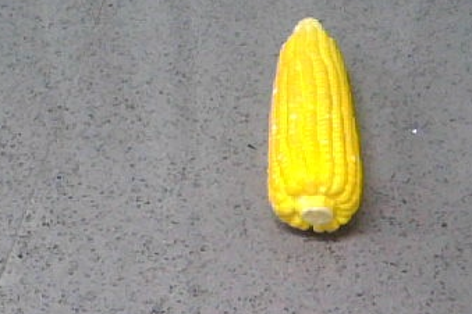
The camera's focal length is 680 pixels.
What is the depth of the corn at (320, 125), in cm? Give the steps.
Actual size ≈ 4.8 cm
Opposite edges: (269, 125), (355, 125)
Size in the image = 355 - 269 = 86 px
Depth = focal length · actual size / size in the image = 680 · 4.8 / 86 = 38.0 cm
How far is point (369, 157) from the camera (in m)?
0.424
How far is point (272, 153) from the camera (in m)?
0.379
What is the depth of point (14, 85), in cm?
45.5
